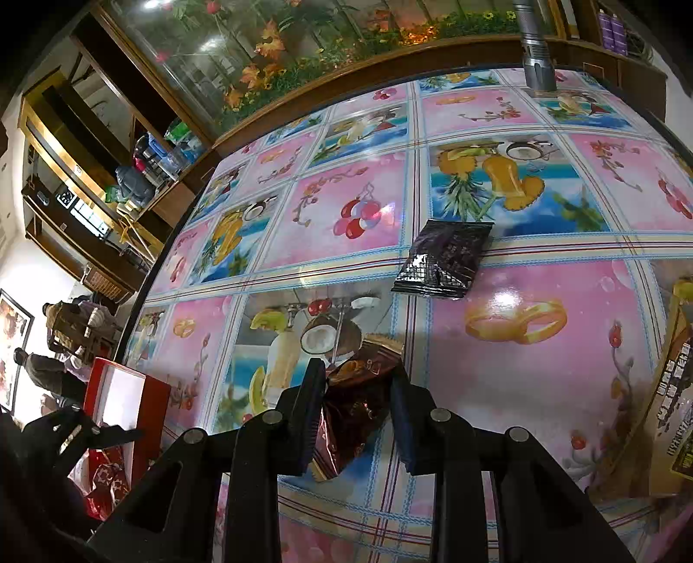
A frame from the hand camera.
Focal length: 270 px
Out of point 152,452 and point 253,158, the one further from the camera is point 253,158.
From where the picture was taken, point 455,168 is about 18.4 cm away.
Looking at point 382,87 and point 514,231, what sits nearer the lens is point 514,231.
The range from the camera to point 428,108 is 26.0 cm.
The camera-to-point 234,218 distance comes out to 31.1 cm.
